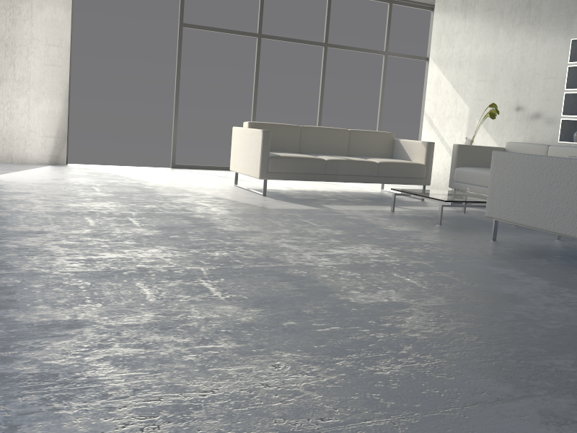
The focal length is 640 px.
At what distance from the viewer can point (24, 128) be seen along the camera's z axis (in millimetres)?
7015

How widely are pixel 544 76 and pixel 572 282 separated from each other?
3804 millimetres

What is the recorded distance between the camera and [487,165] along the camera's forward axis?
21.2ft

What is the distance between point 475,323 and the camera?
233cm

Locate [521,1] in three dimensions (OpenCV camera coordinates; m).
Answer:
(2.44, -2.25, 6.63)

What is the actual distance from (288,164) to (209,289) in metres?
3.35

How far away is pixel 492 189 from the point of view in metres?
4.16

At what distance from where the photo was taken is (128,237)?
3.40 metres

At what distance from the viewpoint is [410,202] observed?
618cm

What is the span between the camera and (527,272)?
10.8ft

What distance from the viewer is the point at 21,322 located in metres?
1.97

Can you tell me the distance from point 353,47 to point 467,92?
77.5 inches

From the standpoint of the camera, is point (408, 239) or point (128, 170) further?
point (128, 170)

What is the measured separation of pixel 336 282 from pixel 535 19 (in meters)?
4.90

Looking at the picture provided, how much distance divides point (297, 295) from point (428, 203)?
13.0ft

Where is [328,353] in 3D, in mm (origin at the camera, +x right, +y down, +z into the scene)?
(119, 407, 1905)

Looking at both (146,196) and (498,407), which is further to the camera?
(146,196)

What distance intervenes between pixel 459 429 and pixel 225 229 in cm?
257

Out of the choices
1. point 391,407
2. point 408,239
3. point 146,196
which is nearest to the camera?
point 391,407

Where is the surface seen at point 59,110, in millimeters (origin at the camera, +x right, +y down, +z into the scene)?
(-2555, -1188, 7127)

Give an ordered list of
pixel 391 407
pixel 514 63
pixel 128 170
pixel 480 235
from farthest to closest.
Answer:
pixel 128 170, pixel 514 63, pixel 480 235, pixel 391 407

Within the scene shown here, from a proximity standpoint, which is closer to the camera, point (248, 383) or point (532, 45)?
point (248, 383)

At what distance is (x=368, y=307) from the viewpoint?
8.00 feet
